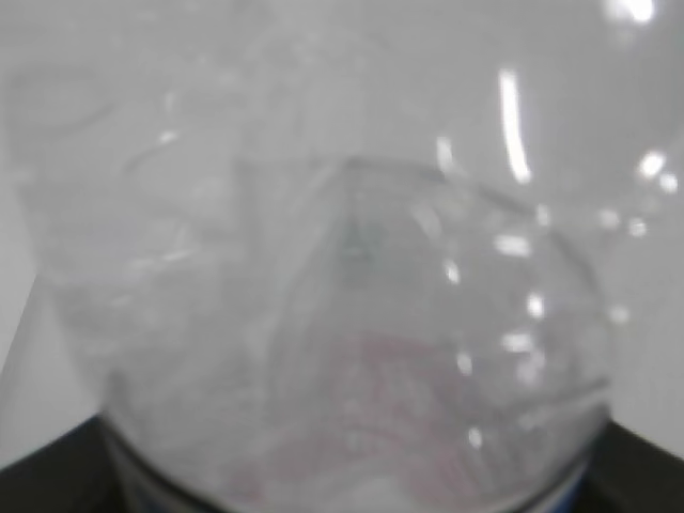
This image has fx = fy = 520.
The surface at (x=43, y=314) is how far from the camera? 41.8 cm
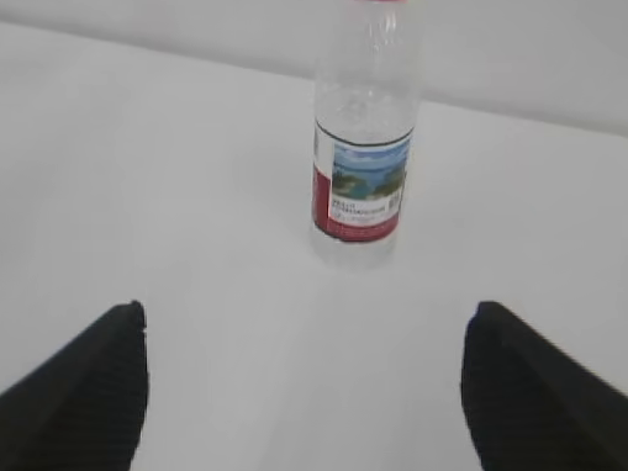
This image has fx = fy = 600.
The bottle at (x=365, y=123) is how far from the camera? 35.2 cm
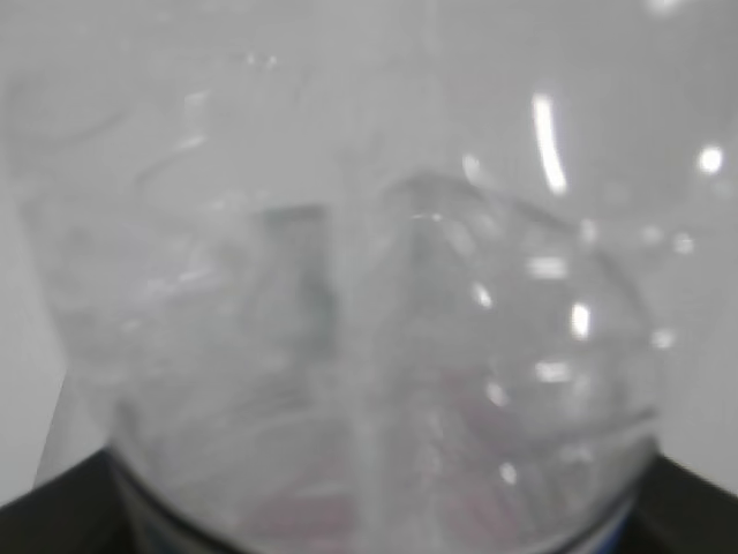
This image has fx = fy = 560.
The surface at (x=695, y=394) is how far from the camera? 28.7 cm
